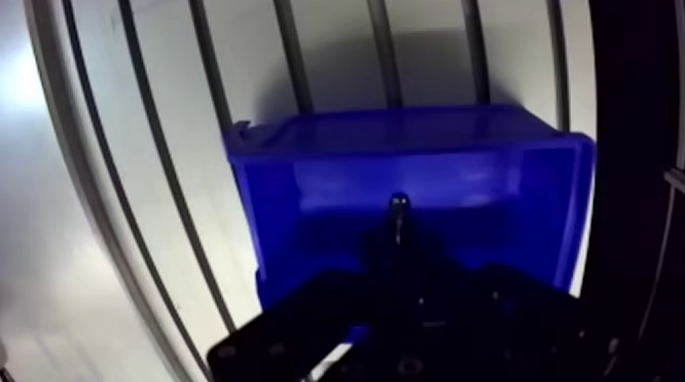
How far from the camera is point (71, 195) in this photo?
0.248 metres

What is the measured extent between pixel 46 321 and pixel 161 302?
17.8 cm

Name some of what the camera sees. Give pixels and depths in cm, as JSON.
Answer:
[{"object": "blue bin", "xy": [304, 193], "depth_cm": 23.8}]

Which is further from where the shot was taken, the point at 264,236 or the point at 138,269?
the point at 138,269

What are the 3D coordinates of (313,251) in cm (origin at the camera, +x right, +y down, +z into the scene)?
(-1.8, 3.7, 24.3)

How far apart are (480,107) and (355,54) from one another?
2.91 inches

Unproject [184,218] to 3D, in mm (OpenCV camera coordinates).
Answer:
(-110, 19, 260)

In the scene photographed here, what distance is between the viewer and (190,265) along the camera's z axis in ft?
0.898

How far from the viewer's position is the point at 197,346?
311 millimetres

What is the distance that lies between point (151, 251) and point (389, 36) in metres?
0.225

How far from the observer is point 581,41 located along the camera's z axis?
18.5 centimetres

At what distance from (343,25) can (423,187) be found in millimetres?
103

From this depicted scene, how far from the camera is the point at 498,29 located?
0.189m

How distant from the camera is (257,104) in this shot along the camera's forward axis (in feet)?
0.724

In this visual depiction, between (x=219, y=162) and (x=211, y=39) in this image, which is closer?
(x=211, y=39)

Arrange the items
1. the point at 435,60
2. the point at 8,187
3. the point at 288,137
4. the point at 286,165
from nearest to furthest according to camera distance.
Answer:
the point at 288,137 < the point at 435,60 < the point at 286,165 < the point at 8,187

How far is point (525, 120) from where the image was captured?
0.570 ft

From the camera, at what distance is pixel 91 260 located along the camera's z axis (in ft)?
0.894
